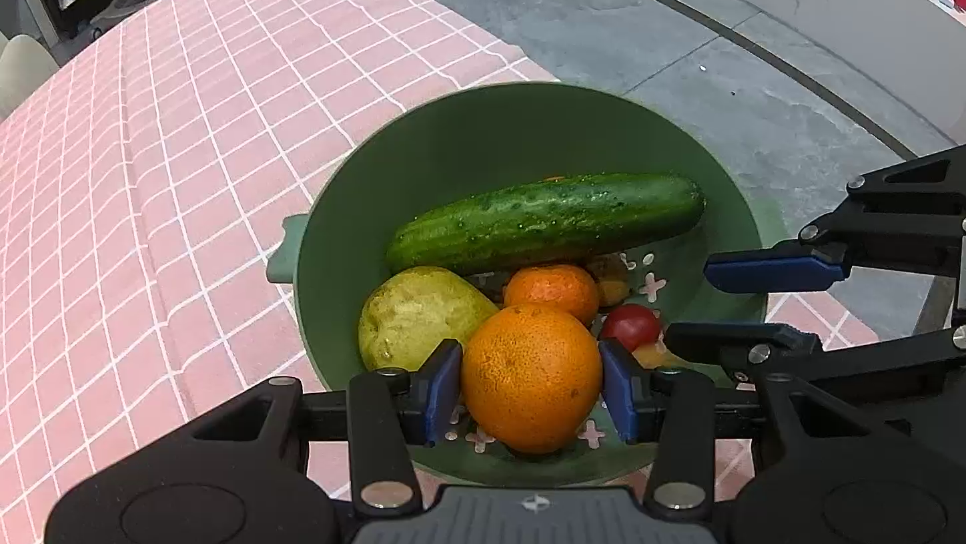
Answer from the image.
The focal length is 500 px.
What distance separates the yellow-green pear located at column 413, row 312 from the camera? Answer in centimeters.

19.7 centimeters

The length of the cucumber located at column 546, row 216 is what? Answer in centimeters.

15.3 centimeters

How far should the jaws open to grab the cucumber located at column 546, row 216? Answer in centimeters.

3.9 centimeters

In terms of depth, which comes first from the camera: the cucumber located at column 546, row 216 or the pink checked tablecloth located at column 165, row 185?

the cucumber

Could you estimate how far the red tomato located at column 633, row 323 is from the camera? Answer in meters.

0.239 meters

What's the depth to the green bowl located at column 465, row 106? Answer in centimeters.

25.3 centimeters

